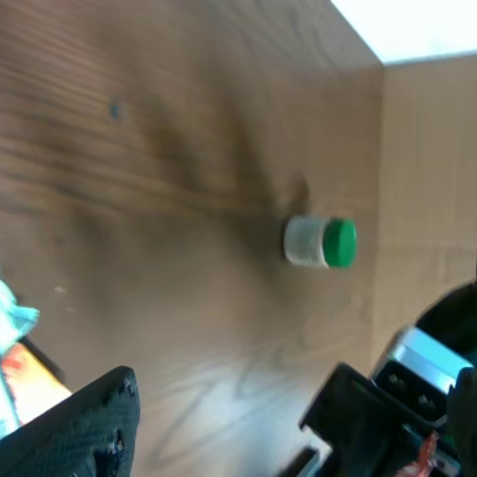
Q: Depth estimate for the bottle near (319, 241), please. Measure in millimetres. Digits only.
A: 565
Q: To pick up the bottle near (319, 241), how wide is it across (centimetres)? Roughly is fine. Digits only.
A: 7
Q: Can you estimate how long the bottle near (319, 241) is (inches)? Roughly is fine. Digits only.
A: 4
